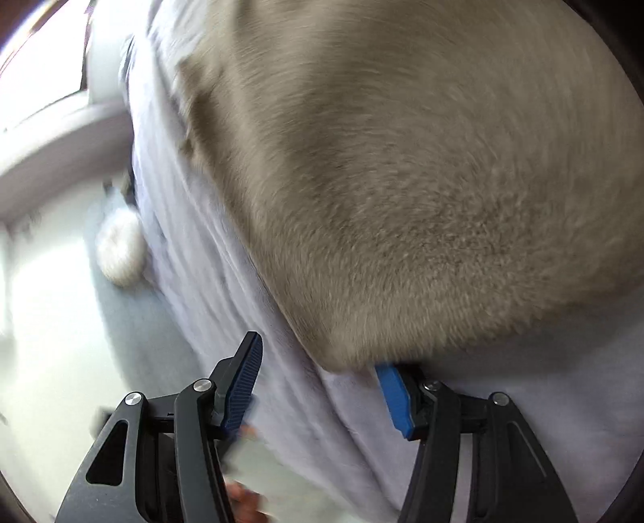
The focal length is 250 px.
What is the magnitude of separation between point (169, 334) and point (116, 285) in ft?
1.35

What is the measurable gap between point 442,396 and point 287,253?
0.08 m

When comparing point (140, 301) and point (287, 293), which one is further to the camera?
point (140, 301)

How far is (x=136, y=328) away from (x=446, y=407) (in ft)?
4.12

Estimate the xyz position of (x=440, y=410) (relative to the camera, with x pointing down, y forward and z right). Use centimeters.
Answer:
(4.0, 5.8, 3.6)

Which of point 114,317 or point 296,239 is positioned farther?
point 114,317

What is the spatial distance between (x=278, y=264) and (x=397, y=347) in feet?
0.18

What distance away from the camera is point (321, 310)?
96 millimetres

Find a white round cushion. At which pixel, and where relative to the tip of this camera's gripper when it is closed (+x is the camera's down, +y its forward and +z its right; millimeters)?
(120, 249), offset (-155, 761, -932)

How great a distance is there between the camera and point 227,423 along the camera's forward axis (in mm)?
60

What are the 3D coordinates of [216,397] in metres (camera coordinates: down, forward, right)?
(0.040, 0.069, -0.033)

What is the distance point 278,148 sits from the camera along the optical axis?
78mm

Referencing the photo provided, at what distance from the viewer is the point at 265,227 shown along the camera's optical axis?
0.10 metres

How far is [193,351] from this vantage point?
0.95 metres

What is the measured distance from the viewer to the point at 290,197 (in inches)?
3.25

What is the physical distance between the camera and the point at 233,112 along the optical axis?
0.301 feet

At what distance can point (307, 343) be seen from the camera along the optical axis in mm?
112

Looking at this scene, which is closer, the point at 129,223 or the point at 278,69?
the point at 278,69
